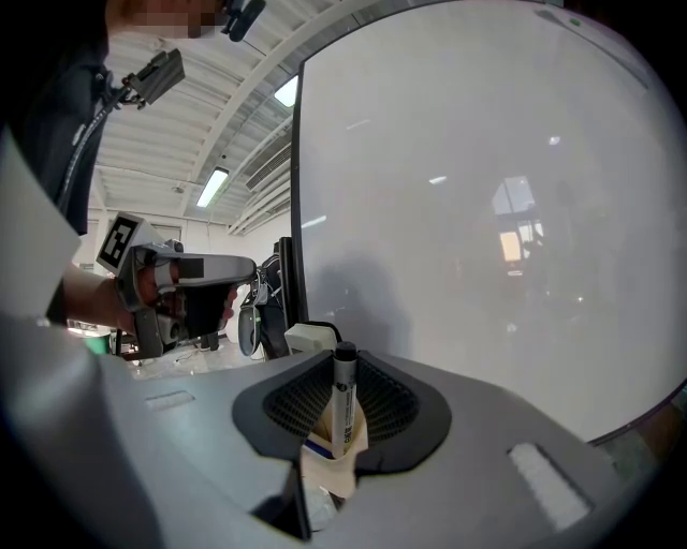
point-to-point distance the marker at (345, 404)–the point at (260, 254) (cm): 403
point-to-point distance the point at (242, 236)–the point at (355, 235) (cm): 483
point-to-point distance the point at (254, 193)–the point at (353, 224) (cm): 346
point-to-point distance the point at (250, 160)–the point at (342, 247) (cm): 263
the point at (254, 193) depth from viewpoint (cm): 274
